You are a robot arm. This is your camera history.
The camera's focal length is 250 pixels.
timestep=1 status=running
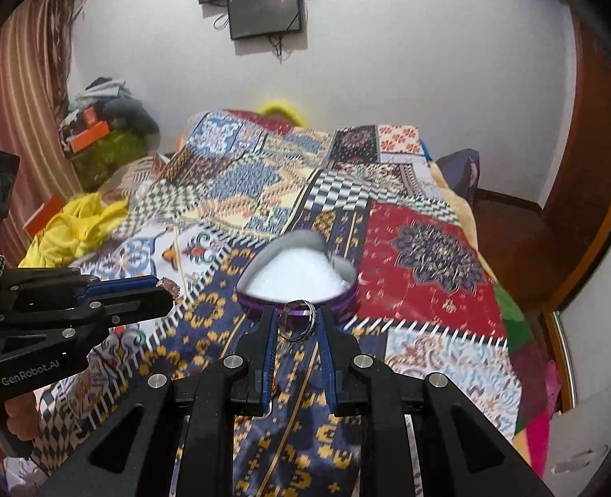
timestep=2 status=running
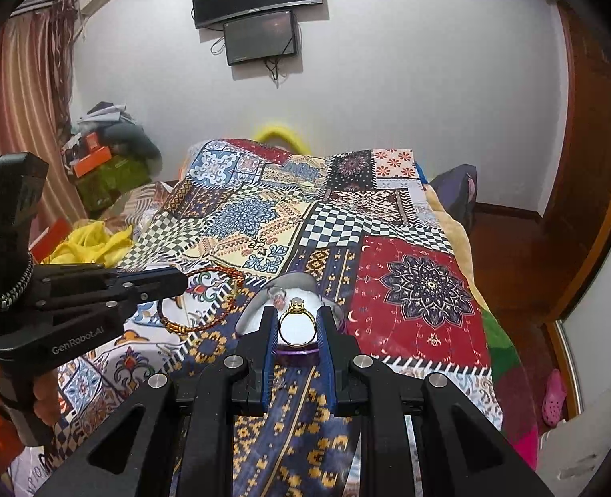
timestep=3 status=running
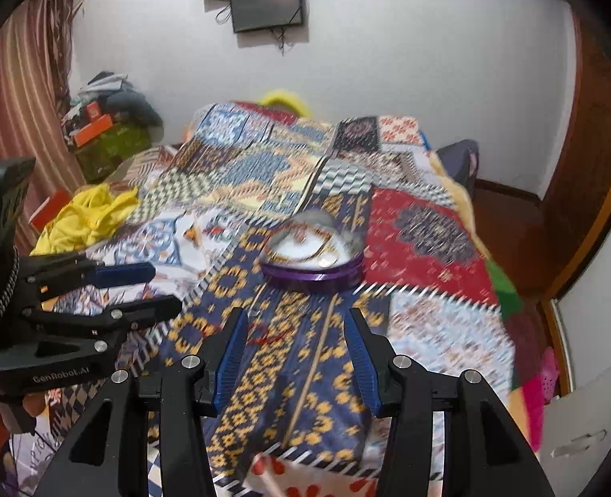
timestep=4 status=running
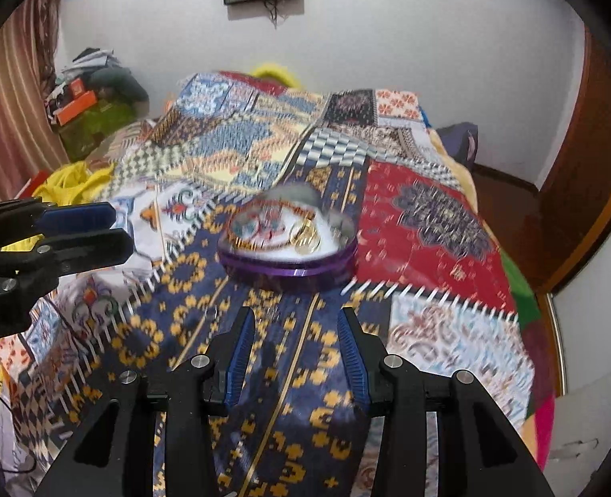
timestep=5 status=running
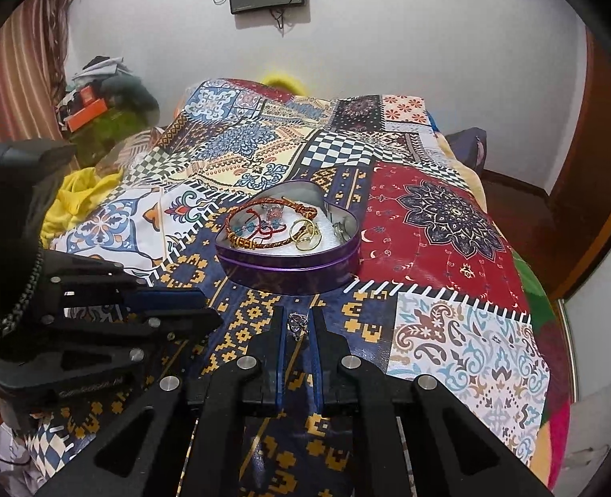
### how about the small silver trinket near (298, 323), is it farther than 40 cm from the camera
No.

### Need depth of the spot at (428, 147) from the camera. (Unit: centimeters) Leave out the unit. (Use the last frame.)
47.7

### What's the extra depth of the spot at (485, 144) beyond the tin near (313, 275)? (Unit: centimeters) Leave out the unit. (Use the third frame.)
101.0

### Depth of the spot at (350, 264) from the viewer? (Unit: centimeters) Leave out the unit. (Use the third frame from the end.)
21.3

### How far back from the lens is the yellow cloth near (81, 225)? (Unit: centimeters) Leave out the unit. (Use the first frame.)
47.0

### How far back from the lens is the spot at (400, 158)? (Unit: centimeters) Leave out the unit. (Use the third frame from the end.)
59.8

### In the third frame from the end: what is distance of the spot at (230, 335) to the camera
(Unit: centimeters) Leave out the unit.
9.1

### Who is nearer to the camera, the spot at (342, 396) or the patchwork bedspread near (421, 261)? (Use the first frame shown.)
spot at (342, 396)

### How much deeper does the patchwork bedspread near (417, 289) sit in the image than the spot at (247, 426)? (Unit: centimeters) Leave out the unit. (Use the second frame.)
9.7

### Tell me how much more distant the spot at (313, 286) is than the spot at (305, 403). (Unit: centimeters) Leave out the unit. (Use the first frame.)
6.5

